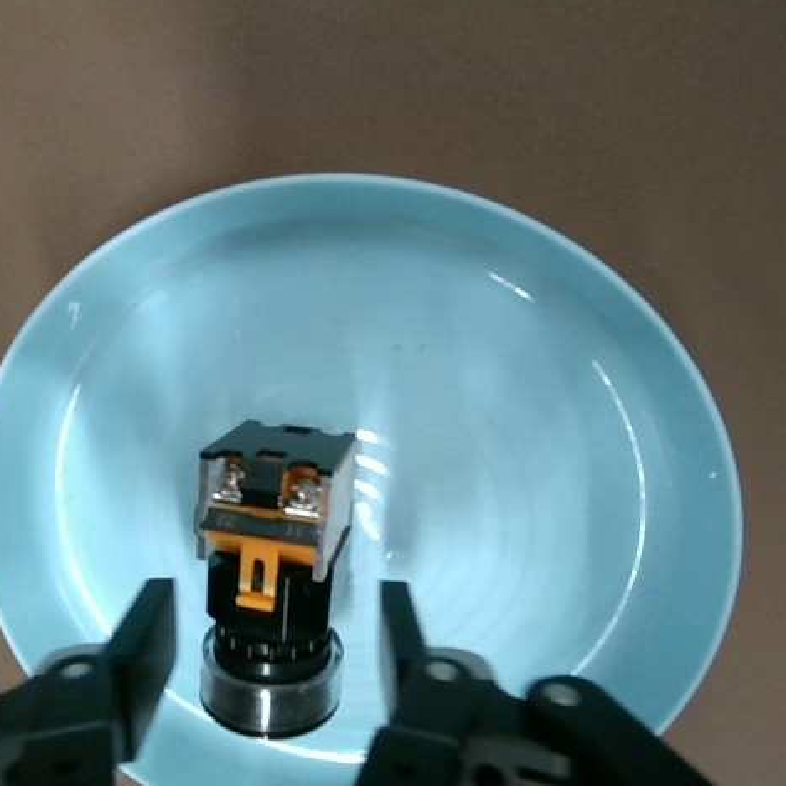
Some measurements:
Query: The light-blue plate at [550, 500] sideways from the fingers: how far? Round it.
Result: right by 7 cm
